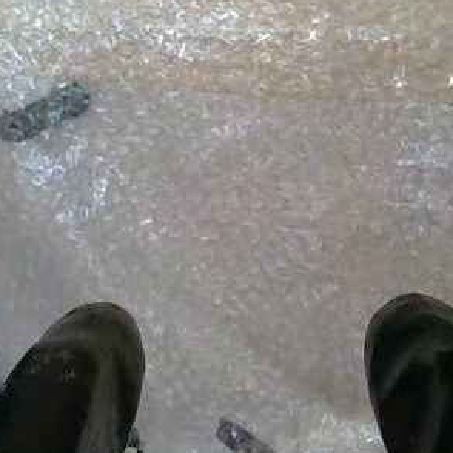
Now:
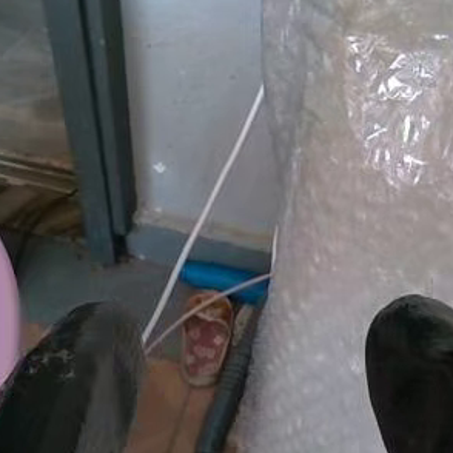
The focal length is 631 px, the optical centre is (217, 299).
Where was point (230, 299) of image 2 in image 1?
hidden
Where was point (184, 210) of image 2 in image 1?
hidden
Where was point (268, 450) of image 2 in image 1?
out of view
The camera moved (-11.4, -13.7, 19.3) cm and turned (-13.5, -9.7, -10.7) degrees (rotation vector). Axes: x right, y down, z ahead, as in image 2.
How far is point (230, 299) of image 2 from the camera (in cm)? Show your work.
Match in image 1: hidden, so can't triangulate
Estimated depth ≈ 100.6 cm
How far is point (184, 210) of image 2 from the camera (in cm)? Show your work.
Match in image 1: hidden, so can't triangulate
Estimated depth ≈ 99.1 cm
